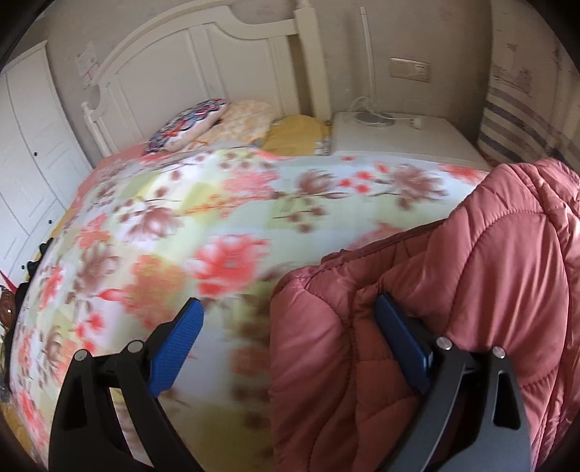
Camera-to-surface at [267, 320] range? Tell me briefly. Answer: 155 mm, roughly.
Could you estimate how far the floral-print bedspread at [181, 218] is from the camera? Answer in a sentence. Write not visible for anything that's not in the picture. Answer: I'd estimate 224 mm.
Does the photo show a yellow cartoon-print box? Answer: Nope.
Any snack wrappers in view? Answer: Nope.
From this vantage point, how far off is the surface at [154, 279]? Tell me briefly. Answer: Looks like 180 mm.
